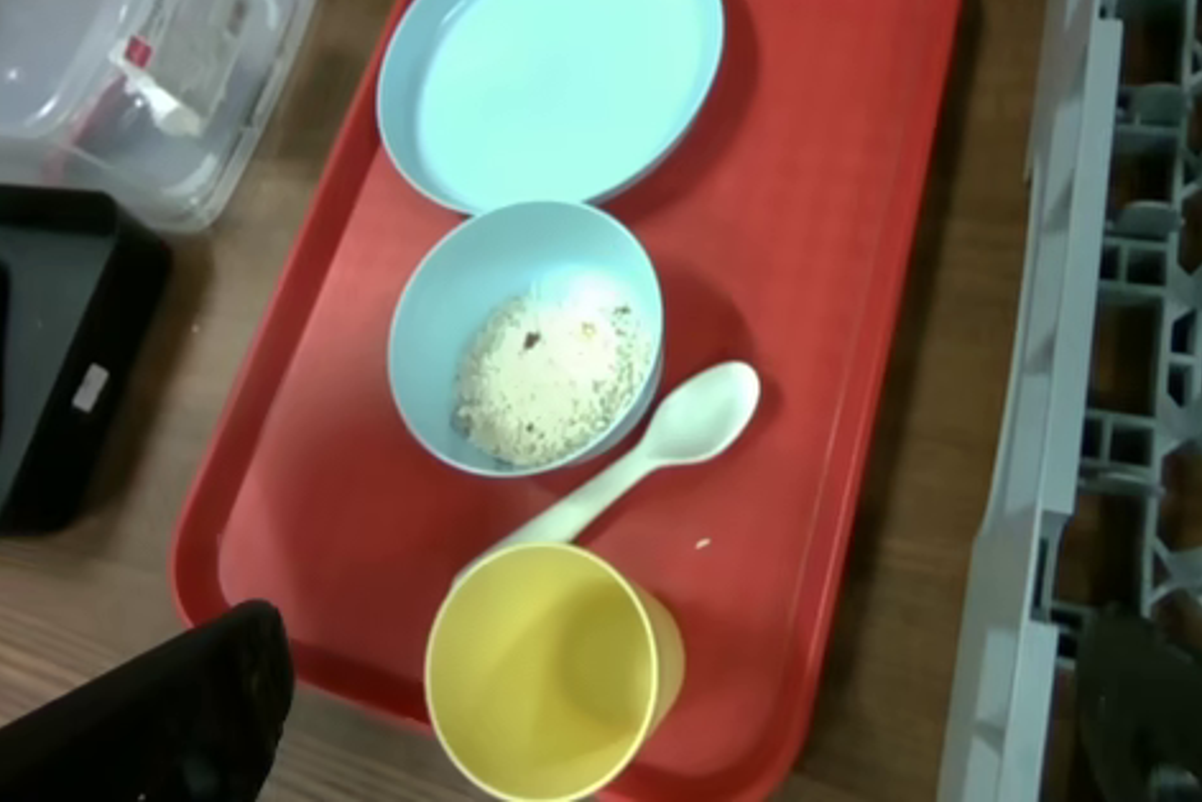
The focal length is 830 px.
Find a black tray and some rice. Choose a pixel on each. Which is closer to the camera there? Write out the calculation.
Black tray: at (75, 269), depth ~ 47.2 cm
Rice: at (557, 356), depth ~ 36.4 cm
Comparison: 36.4 < 47.2
Closer to the camera: rice
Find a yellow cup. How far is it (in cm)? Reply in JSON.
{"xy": [552, 652], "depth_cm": 32.1}
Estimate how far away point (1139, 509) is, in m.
0.297
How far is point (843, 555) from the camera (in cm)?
31.1
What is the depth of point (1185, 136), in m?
0.328
